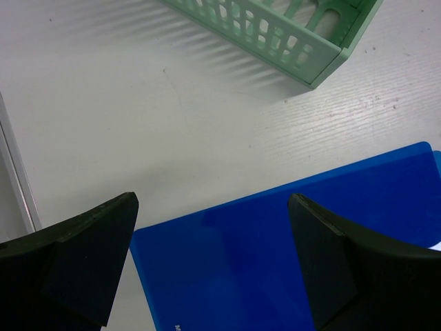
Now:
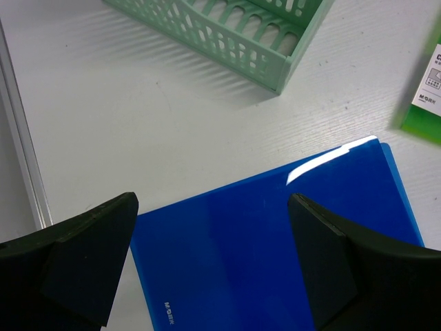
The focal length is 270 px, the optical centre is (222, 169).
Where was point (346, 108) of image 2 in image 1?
[394, 107]
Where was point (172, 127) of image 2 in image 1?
[183, 126]
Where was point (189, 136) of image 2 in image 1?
[203, 137]
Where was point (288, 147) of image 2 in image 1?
[321, 153]
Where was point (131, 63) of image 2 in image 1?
[132, 44]
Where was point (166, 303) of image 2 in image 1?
[176, 325]
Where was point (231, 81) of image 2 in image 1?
[255, 70]
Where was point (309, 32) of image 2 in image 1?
[373, 14]
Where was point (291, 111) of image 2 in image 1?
[327, 109]
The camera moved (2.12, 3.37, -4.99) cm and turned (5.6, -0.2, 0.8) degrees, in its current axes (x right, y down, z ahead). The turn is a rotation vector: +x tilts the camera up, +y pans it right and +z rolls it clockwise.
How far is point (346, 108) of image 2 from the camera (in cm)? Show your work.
Same point in image 1: (394, 107)
Lens distortion: small
With the camera's turn undone = (394, 107) rotated by (-5.6, 0.2, -0.8) degrees = (392, 132)
Disparity in x = 392 − 346 = 46 px
Pixels from centre = 392 − 222 = 170 px
Depth = (focal length × move right − pixels from centre × move ahead) ÷ disparity = (270 × 2.12 − 170 × (-4.99)) ÷ 46 = (572.4 − (-848.3)) ÷ 46 = 1420.7 ÷ 46 = 30.9 cm
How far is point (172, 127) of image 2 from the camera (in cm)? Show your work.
Same point in image 1: (183, 126)
Lens distortion: small
With the camera's turn undone = (183, 126) rotated by (-5.6, 0.2, -0.8) degrees = (184, 153)
Disparity in y = 153 − 127 = 26 px
Pixels from centre = 153 − 169 = -16 px
Depth = (focal length × move down − pixels from centre × move ahead) ÷ disparity = (270 × 3.37 − (-16) × (-4.99)) ÷ 26 = (909.9 − 79.84) ÷ 26 = 830.06 ÷ 26 = 31.9 cm
